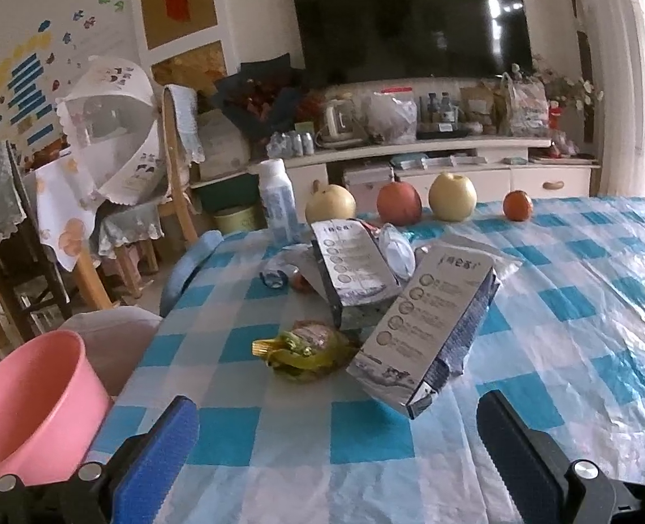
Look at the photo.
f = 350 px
As the crow flies, the orange @ (517, 205) to the padded stool @ (116, 332) is 63 centimeters.
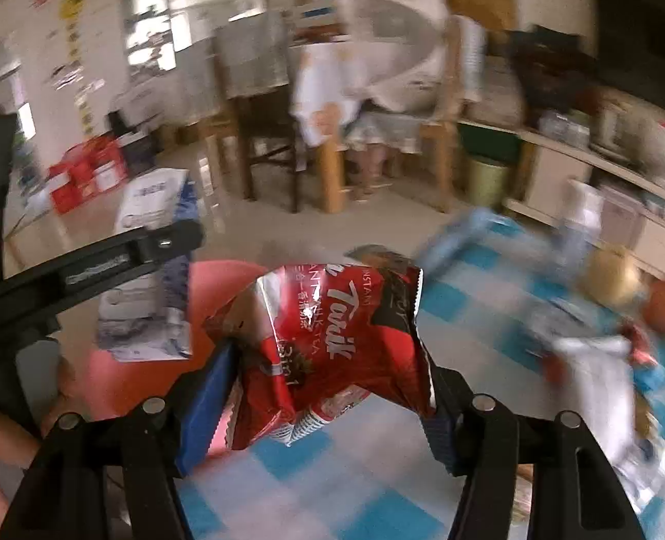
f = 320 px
As the crow flies, the crumpled red snack packet @ (321, 348) to the blue-and-white checked tablecloth @ (372, 528) is 17 centimeters.
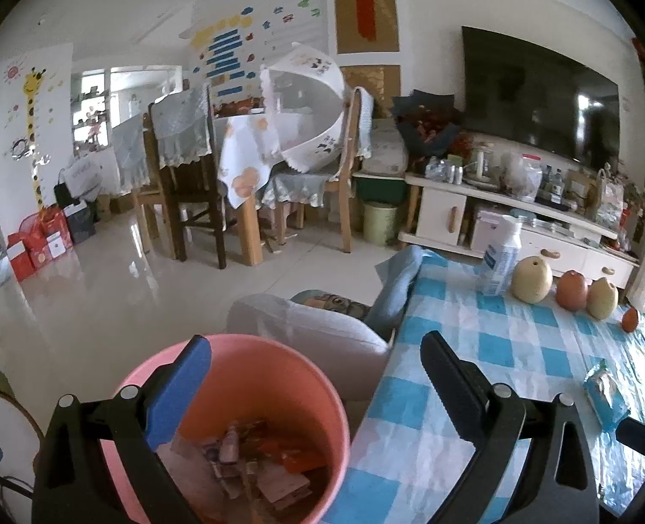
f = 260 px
As the crow flies, point (432, 415) to the dining table @ (242, 154) is 117 centimeters.
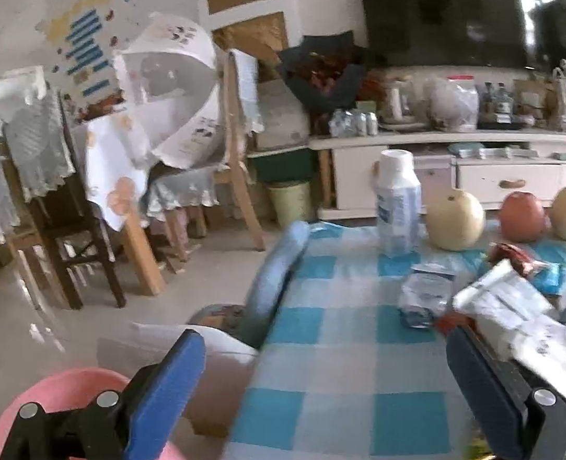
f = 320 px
As the crow flies, point (266, 83) to the cream cabinet @ (487, 163) is 111 centimeters.
